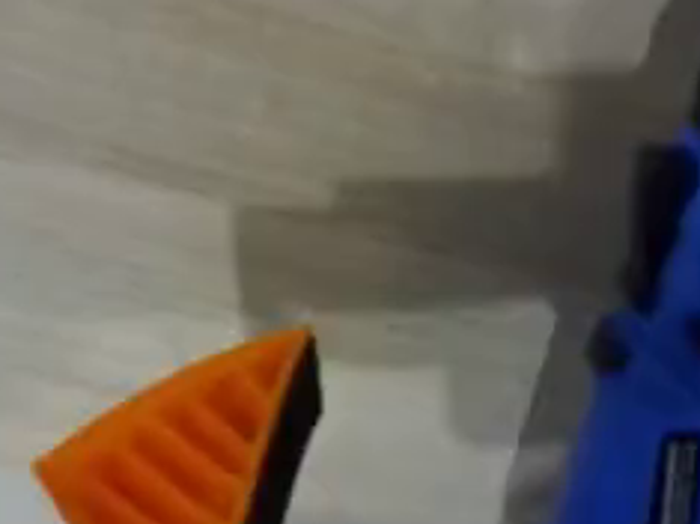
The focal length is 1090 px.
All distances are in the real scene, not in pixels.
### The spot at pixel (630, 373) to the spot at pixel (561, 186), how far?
Approx. 48 millimetres.

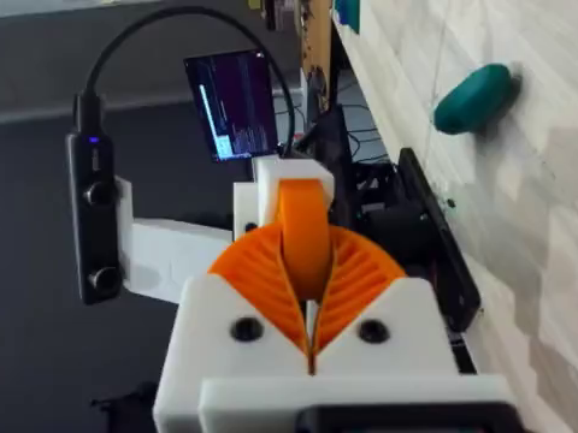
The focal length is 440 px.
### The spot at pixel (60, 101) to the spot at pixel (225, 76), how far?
Approx. 2081 millimetres.

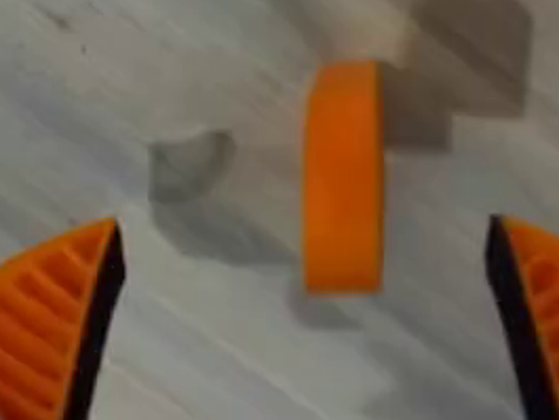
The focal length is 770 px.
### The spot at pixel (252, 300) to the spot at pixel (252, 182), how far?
Approx. 49 millimetres.

